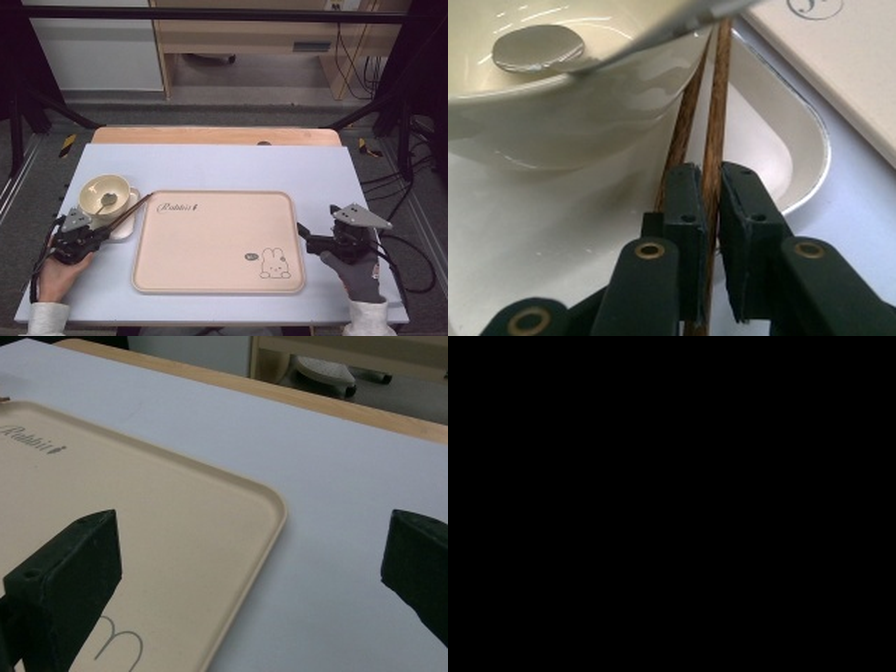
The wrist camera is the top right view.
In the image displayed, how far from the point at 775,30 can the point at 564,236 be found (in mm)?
137

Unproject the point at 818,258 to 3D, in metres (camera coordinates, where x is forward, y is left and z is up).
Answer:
(0.067, -0.027, -0.017)

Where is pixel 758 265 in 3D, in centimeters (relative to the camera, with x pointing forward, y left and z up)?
(7.6, -1.8, -2.0)

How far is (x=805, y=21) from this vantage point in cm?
18.1

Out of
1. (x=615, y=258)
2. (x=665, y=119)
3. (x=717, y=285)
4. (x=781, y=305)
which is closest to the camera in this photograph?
(x=781, y=305)

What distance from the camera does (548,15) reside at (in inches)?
6.44

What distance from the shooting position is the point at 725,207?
89mm

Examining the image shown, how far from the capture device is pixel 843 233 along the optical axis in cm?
12.6

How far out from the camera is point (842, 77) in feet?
0.53

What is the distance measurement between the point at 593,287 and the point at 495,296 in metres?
0.03

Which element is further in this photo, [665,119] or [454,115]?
[665,119]

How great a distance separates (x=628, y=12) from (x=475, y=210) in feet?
0.34

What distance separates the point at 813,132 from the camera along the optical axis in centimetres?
13.1

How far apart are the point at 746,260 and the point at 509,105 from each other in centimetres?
5.9

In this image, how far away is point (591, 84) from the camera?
78mm

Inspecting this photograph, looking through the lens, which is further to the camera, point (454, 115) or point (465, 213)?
point (465, 213)

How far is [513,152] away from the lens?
97 millimetres

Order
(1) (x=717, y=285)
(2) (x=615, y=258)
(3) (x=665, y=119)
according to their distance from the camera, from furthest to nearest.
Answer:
(3) (x=665, y=119) → (2) (x=615, y=258) → (1) (x=717, y=285)

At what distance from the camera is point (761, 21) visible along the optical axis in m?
0.17

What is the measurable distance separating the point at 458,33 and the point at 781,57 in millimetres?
139

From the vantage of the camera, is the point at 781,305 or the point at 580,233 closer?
the point at 781,305

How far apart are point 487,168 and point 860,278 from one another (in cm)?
13.4

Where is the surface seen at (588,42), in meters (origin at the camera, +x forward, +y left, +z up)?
(0.163, 0.038, 0.057)
